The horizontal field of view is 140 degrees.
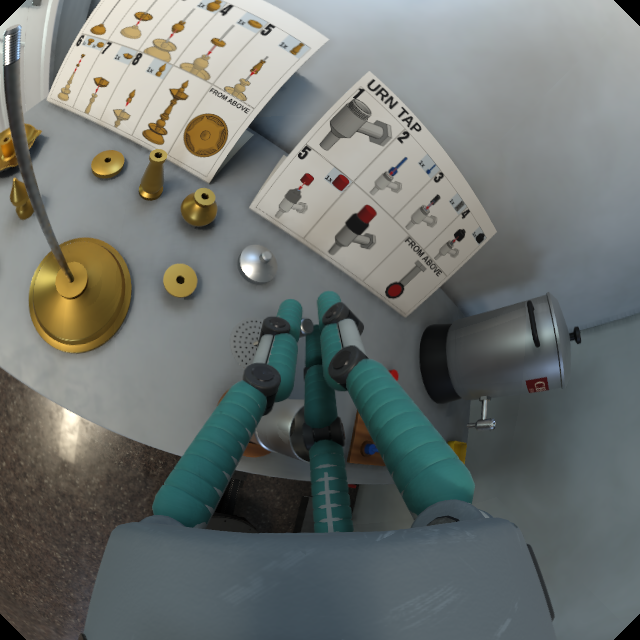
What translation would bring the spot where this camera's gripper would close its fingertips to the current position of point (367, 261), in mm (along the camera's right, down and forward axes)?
(96, -114, 323)

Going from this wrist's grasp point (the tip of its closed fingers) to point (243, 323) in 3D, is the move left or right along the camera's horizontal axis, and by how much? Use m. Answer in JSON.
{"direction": "left", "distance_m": 0.063}

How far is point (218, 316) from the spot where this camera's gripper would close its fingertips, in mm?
210

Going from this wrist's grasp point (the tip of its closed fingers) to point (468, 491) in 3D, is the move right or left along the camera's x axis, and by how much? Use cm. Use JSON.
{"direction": "right", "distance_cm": 3.5}

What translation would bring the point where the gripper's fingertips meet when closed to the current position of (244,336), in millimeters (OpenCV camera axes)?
(-62, 13, 57)

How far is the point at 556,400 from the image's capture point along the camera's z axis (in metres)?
0.75

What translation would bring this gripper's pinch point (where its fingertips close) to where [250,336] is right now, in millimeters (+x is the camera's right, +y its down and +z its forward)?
(-57, 13, 61)

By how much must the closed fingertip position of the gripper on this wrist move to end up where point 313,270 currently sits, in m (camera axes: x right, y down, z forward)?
(-0.007, -0.089, 0.290)

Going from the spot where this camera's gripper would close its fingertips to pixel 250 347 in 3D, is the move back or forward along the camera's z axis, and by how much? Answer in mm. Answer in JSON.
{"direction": "forward", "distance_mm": 58}

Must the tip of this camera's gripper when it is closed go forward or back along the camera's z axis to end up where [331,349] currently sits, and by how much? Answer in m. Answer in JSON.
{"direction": "back", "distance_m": 0.058}

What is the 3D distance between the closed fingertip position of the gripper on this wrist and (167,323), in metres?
0.22

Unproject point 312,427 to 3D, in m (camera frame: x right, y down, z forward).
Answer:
(-0.003, 0.049, 0.112)

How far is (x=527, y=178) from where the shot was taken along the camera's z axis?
0.39m

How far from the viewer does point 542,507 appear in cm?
57.4

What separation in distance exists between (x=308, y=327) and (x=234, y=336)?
8.3 centimetres

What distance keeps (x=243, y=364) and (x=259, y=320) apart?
4.4 centimetres

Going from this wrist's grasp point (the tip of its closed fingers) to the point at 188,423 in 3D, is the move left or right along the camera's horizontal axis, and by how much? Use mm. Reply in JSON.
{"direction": "left", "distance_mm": 154}

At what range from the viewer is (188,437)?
0.27 metres

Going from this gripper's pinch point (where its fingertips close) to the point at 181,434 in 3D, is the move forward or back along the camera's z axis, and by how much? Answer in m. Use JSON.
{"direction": "forward", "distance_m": 0.096}

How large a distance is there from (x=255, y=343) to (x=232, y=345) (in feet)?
0.07
